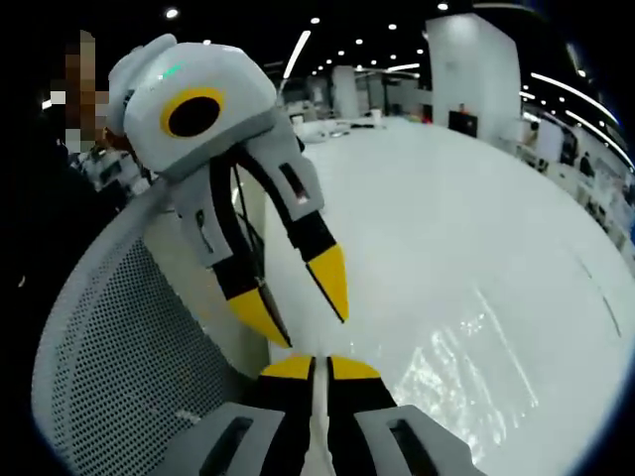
checking depth order, the spot at pixel x=372, y=132 or the spot at pixel x=310, y=112 nearer the camera? Answer: the spot at pixel x=372, y=132
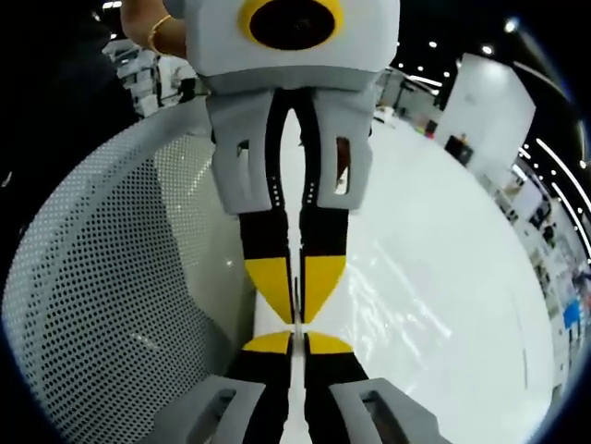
checking depth order, the spot at pixel x=352, y=314 or the spot at pixel x=411, y=154 nearer the camera? Answer: the spot at pixel x=352, y=314
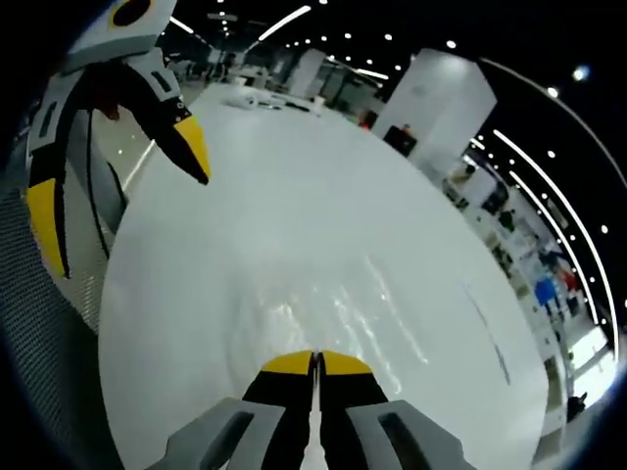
checking depth order, the spot at pixel x=462, y=144 or the spot at pixel x=259, y=292 nearer the camera? Answer: the spot at pixel x=259, y=292
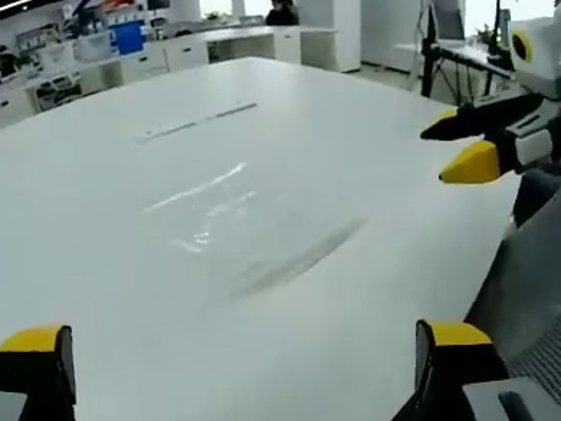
checking depth order, the spot at pixel x=169, y=397 or the spot at pixel x=366, y=20 nearer the camera? Answer: the spot at pixel x=169, y=397
